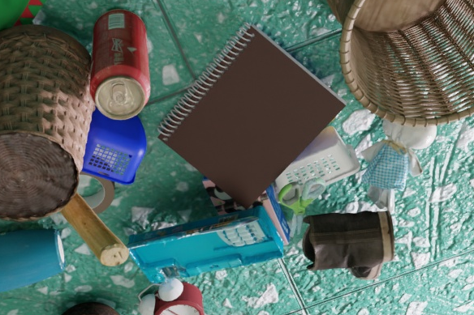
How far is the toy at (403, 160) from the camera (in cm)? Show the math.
Edge pixels: (434, 124), (378, 207)
True size ~ 14.1 cm
Apparent size = sqrt((434 - 378)**2 + (207 - 124)**2) = 100 px
Focal length ~ 740 px
Distance from the camera = focal length * true size / apparent size = 740 * 14.1 / 100 = 104.3 cm
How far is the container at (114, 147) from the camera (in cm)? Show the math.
Edge pixels: (135, 116), (123, 184)
True size ~ 9.0 cm
Apparent size = sqrt((135 - 123)**2 + (184 - 116)**2) = 69 px
Distance from the camera = focal length * true size / apparent size = 740 * 9.0 / 69 = 96.5 cm
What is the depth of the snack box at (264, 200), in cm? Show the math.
Edge pixels: (202, 182), (287, 222)
True size ~ 14.1 cm
Apparent size = sqrt((287 - 202)**2 + (222 - 182)**2) = 94 px
Distance from the camera = focal length * true size / apparent size = 740 * 14.1 / 94 = 111.0 cm
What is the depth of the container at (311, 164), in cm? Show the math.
Edge pixels: (276, 195), (338, 133)
True size ~ 12.5 cm
Apparent size = sqrt((338 - 276)**2 + (195 - 133)**2) = 88 px
Distance from the camera = focal length * true size / apparent size = 740 * 12.5 / 88 = 105.1 cm
